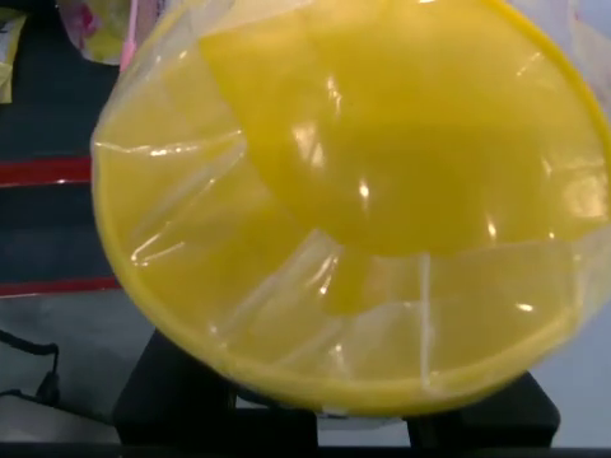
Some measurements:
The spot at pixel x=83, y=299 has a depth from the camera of 999 millimetres.
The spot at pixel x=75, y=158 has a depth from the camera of 604 millimetres.
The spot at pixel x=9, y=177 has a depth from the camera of 599 millimetres.
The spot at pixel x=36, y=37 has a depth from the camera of 665 millimetres.
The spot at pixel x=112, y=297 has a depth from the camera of 1011 millimetres.
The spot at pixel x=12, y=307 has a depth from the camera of 967 millimetres.
